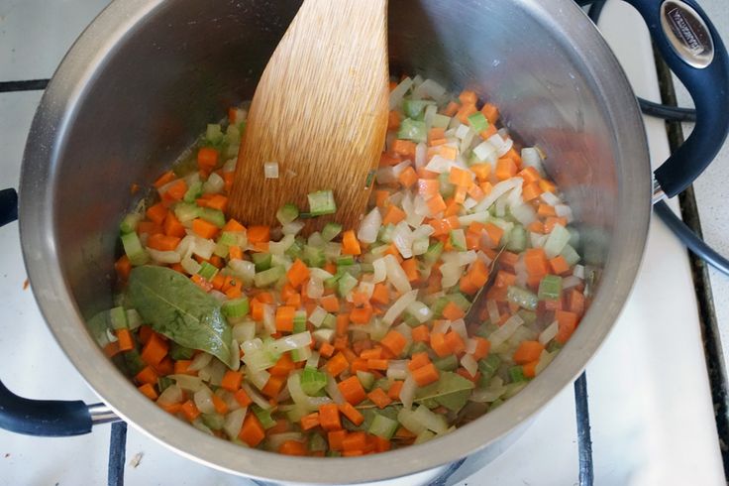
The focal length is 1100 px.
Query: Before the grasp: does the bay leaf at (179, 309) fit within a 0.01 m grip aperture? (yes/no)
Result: no
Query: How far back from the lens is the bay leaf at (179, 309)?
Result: I'd estimate 54.6 cm.
